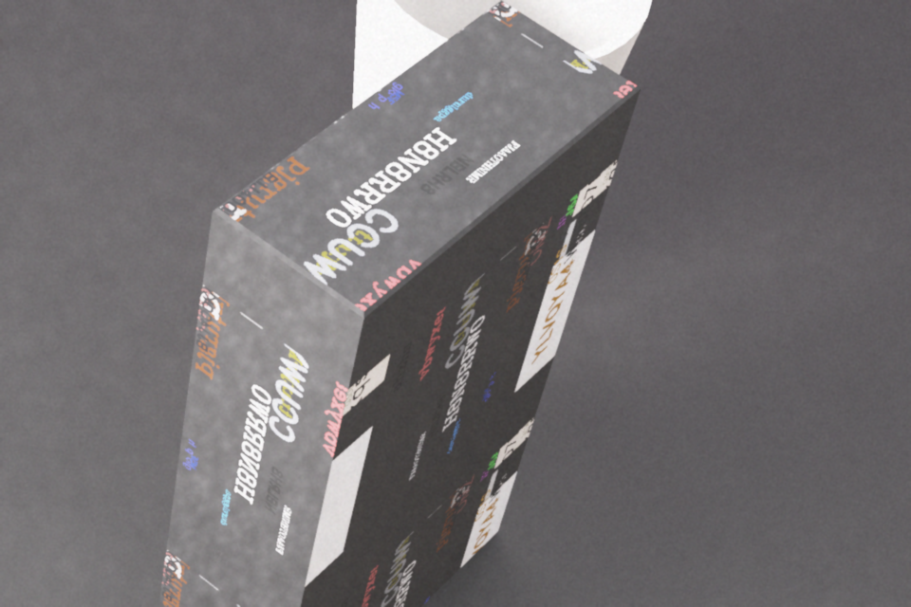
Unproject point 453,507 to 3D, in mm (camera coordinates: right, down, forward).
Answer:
(-1, 51, 537)

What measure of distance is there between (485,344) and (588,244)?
1.56 inches

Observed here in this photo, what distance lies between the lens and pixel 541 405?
621 millimetres

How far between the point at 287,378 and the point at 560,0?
0.722 ft

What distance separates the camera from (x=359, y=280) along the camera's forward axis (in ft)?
1.36

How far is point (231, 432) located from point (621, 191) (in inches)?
10.09

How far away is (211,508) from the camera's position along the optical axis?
481 millimetres

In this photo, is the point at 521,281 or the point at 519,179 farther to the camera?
the point at 521,281

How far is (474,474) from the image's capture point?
21.06 inches

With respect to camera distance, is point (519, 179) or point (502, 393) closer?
point (519, 179)

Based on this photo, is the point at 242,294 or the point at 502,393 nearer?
the point at 242,294

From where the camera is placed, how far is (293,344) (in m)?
0.43

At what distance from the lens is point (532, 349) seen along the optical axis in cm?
51.5

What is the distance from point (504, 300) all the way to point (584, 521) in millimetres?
137

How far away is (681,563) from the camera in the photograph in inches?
23.28

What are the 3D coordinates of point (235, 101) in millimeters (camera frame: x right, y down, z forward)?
(-69, -64, 683)

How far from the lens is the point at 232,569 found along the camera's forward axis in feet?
1.61

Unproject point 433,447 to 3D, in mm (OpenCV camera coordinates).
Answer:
(-5, 33, 494)

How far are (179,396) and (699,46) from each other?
9.56 inches

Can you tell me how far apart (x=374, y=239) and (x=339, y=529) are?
0.259 ft

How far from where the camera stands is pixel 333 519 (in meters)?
0.46

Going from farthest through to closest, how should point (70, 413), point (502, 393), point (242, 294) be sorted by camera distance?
point (70, 413) > point (502, 393) > point (242, 294)

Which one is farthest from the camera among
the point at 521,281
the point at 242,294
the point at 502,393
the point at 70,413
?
the point at 70,413
